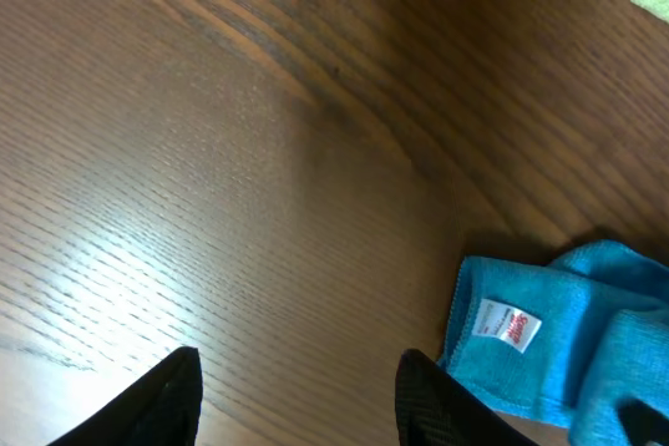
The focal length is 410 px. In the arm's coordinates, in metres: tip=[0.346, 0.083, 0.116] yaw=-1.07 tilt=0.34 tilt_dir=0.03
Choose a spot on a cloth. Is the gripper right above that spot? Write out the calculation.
Cloth: at (603, 361)
Spot straight below the gripper: (256, 249)
Gap right in the image ≈ 0.174 m
Gap up in the image ≈ -0.053 m
Image right, in the arm's axes = (cos(yaw), sin(yaw)) = (cos(-1.07), sin(-1.07)) = (0.480, -0.877)
Image up, in the arm's axes = (-sin(yaw), cos(yaw)) = (0.877, 0.480)
Move = gap right × image right + gap up × image up = 0.174 × (0.480, -0.877) + (-0.053) × (0.877, 0.480) = (0.037, -0.178) m
Target = tip + move = (0.346, 0.083) + (0.037, -0.178) = (0.383, -0.095) m
Length of the move = √(0.037² + (-0.178)²) = 0.182 m
Lined up (within 0.02 m)? 0.182 ≥ 0.02, so no
